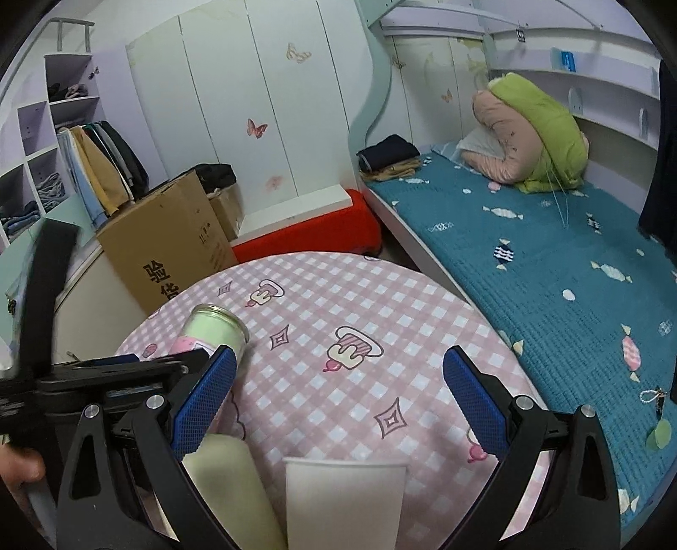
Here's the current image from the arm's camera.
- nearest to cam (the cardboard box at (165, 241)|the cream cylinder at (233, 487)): The cream cylinder
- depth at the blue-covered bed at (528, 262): 610 mm
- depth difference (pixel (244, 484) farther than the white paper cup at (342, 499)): 24 mm
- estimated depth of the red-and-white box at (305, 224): 1256 mm
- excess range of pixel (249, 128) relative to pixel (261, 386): 1031 mm
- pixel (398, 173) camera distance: 1270 mm
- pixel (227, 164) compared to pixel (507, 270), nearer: Pixel (507, 270)
